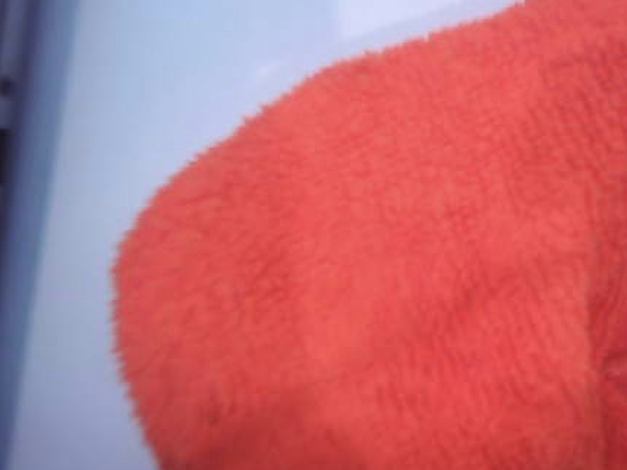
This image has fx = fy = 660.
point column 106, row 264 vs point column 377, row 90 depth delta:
4.8 centimeters.
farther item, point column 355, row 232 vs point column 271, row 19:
Point column 271, row 19.
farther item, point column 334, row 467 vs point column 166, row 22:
Point column 166, row 22.
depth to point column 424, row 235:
11.3 centimeters.
